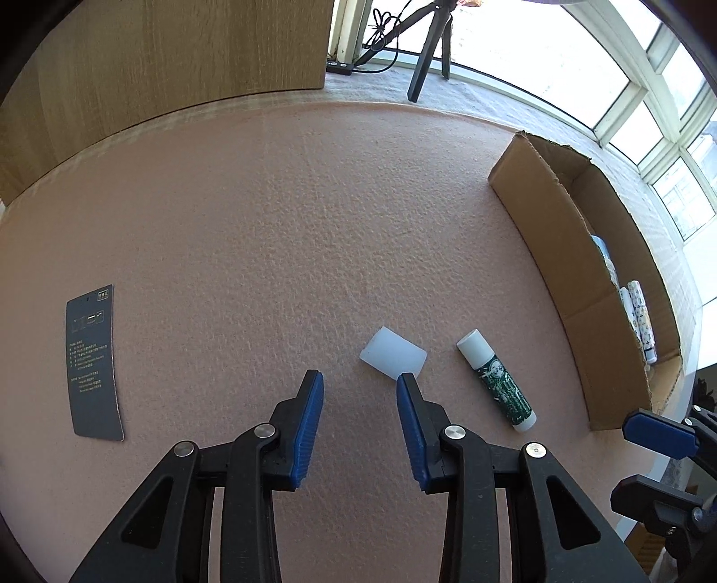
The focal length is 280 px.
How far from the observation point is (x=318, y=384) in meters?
0.112

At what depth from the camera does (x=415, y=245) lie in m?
0.178

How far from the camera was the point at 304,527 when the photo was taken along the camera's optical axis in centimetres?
10.3

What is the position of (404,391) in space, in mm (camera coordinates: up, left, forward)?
(-35, -18, 107)

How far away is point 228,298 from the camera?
0.141 meters

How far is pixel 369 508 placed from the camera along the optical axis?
11.2 centimetres

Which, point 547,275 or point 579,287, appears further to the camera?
point 547,275

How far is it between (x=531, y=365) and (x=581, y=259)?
0.085 meters

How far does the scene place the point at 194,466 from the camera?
2.31 inches

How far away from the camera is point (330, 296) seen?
0.153 m

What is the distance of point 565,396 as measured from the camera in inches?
6.16

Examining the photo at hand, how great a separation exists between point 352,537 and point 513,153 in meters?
0.293

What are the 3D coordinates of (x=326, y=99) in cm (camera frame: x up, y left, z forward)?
(23.2, 3.8, 24.6)

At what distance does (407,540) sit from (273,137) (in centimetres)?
30.4

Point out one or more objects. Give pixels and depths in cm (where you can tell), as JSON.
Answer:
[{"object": "translucent white cap", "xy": [392, 356], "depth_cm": 14.3}, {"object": "pink felt mat", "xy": [269, 225], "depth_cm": 16.4}, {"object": "cardboard box", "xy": [538, 234], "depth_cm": 18.5}, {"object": "dark card", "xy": [94, 360]}, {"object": "green lip balm tube", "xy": [496, 380], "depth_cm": 13.8}]

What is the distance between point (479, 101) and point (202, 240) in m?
0.466

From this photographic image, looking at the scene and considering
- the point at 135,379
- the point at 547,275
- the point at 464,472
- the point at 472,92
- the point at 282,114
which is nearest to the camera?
the point at 464,472

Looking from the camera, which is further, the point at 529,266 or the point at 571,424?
the point at 529,266
